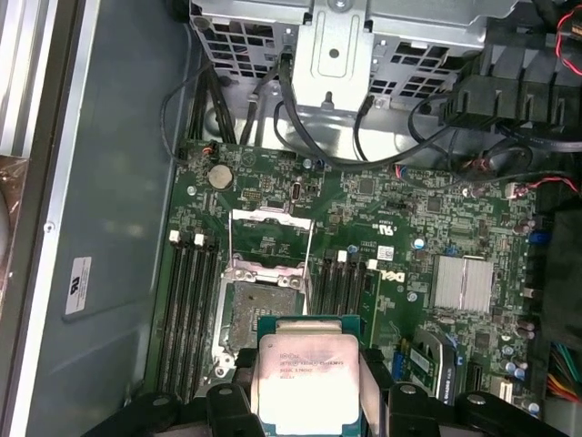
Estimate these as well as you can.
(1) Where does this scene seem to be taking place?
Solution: It's inside an open metal computer case, above a green circuit board.
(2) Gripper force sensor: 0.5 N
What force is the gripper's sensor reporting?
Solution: The gripper's sensor is reporting a force of 0.5 N.
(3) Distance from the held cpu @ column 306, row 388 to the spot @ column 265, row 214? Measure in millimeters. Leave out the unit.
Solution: 173
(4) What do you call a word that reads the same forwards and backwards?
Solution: A word like that is called a palindrome.
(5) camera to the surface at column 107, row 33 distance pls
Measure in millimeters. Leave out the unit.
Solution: 183
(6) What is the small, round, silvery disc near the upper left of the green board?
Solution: Battery
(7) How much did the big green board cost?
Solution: I can't tell its price from a photo.
